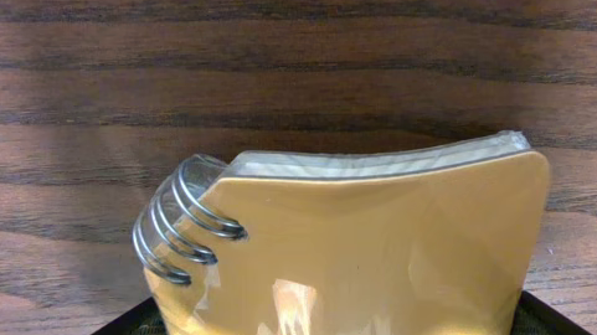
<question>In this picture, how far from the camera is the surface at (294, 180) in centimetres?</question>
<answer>6.9 cm, roughly.</answer>
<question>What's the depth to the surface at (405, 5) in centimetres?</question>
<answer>Looks like 7.1 cm.</answer>
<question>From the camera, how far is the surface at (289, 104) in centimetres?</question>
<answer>It's about 7.9 cm away.</answer>
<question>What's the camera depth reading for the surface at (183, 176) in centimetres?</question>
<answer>The camera is 7.8 cm from the surface at (183, 176).</answer>
